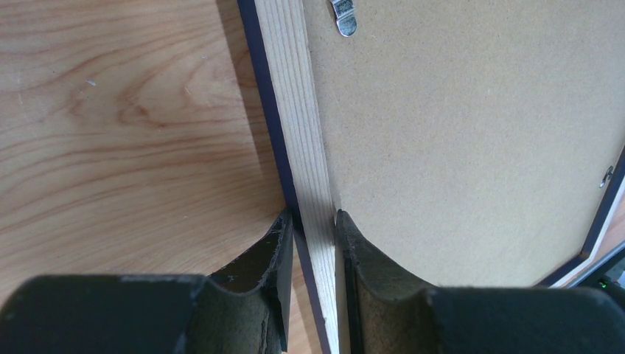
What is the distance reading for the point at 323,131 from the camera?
0.137 meters

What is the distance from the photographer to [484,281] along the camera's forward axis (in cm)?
26.8

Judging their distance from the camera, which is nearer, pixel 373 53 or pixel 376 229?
pixel 373 53

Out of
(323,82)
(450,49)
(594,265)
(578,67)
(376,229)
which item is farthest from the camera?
(594,265)

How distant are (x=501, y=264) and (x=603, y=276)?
0.333 metres

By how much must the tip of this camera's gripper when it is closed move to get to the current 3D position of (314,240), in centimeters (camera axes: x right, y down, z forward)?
(0.0, 1.1, 0.1)

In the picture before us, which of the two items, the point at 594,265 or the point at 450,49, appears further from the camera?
the point at 594,265

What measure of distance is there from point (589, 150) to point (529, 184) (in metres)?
0.075

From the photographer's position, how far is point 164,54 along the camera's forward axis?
0.335 ft

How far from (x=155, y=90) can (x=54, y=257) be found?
69 mm

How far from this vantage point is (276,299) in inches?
3.17

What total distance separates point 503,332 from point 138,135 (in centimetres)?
11.5

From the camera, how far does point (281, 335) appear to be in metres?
0.097

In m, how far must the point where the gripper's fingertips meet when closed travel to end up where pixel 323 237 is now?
0.011

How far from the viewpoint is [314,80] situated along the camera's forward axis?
0.412 ft

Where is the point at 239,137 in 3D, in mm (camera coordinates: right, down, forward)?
(-31, -17, 125)

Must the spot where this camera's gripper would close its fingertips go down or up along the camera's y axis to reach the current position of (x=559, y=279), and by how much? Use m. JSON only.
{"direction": "down", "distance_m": 0.091}

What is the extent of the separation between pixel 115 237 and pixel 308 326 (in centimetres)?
12.5

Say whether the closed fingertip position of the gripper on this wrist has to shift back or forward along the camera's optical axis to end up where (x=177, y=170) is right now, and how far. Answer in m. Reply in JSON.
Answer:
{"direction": "back", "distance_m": 0.030}

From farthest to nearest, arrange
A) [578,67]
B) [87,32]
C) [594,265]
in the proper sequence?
[594,265] → [578,67] → [87,32]

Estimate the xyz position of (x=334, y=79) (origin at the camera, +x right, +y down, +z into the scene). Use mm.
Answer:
(7, -41, 130)

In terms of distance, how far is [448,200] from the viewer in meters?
0.197

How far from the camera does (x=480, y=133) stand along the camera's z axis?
7.27 inches

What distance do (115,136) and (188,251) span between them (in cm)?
5.6

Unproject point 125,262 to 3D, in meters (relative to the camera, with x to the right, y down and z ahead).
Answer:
(-0.076, 0.033, 0.124)

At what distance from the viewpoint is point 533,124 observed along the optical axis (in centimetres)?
20.6

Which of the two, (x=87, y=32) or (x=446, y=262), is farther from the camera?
(x=446, y=262)
